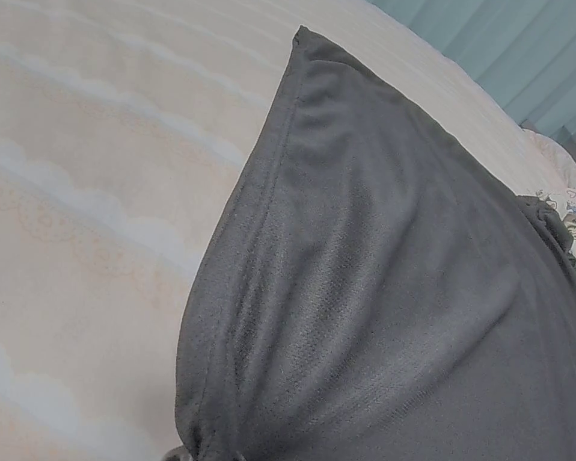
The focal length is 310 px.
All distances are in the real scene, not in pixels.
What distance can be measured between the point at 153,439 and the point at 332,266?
11.3 centimetres

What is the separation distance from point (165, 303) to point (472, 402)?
0.192m

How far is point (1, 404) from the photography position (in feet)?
0.212

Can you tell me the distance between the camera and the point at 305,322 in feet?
0.444

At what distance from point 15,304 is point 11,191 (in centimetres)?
5.6

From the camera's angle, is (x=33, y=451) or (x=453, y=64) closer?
(x=33, y=451)

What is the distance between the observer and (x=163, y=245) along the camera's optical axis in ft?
0.415

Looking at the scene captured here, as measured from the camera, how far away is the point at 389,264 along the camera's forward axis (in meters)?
0.183

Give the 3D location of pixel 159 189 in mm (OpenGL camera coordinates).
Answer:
(-61, 21, -143)

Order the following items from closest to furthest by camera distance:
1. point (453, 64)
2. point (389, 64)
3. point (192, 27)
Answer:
point (192, 27) → point (389, 64) → point (453, 64)

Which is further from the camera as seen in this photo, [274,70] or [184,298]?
[274,70]

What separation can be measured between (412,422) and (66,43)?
0.330 m

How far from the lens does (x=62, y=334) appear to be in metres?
0.086

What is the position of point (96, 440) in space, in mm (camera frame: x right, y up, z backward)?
(-61, -69, -75)

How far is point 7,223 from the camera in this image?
95mm

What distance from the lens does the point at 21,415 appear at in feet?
0.219

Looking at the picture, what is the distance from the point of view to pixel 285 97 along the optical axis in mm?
245

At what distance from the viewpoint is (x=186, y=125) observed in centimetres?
17.9

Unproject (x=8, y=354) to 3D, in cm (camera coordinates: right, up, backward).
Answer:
(-9.3, -4.0, -7.3)

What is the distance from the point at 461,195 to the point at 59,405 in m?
0.342

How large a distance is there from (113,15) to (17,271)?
26.4 cm

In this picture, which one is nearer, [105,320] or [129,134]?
[105,320]

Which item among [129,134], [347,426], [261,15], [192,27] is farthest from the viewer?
[261,15]
